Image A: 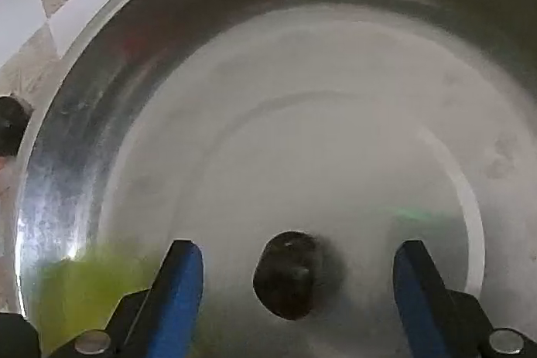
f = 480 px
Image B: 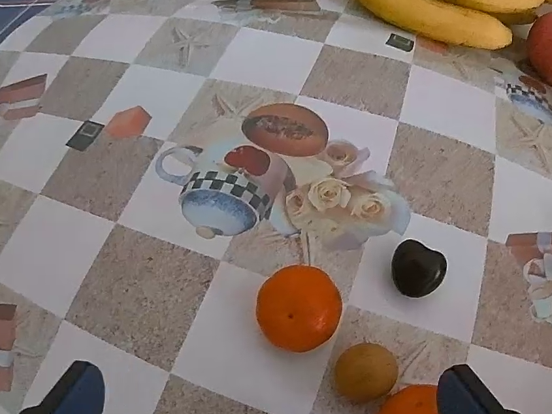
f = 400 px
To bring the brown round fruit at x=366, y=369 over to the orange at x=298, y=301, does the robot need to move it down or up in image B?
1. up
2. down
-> 1
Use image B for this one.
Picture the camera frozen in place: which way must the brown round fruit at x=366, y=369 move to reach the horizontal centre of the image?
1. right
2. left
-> 2
